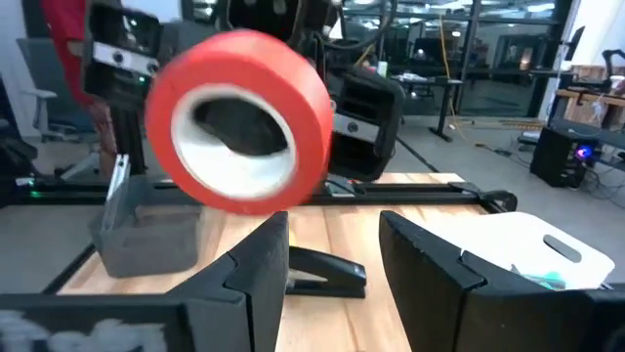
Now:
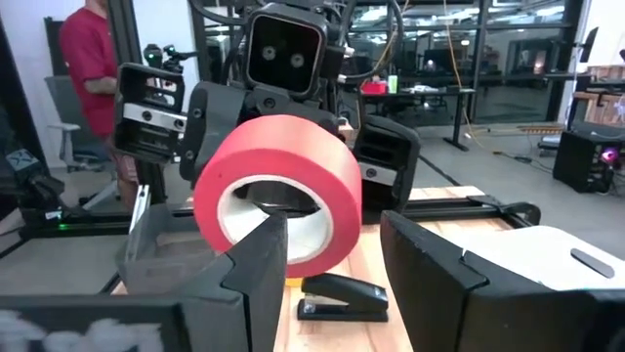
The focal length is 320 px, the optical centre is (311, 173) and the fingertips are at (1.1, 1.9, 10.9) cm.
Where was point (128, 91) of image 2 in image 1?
[99, 31]
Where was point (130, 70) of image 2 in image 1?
[100, 8]
